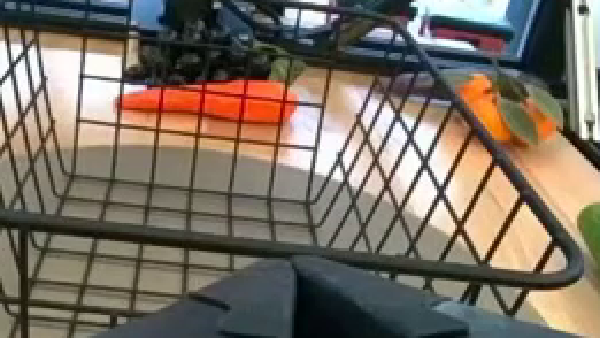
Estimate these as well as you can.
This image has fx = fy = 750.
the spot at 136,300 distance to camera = 36.2 cm
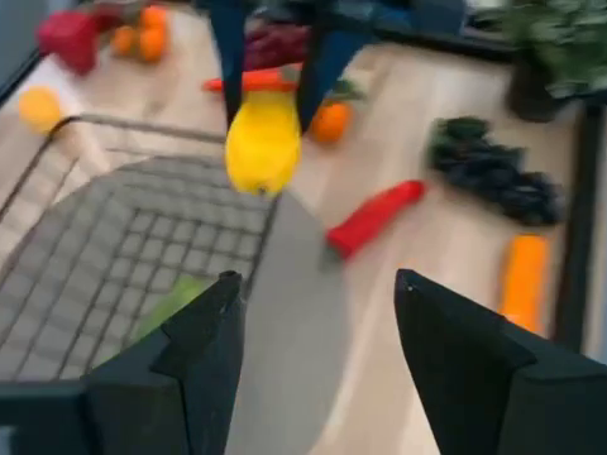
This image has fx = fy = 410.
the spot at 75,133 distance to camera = 51.6 cm
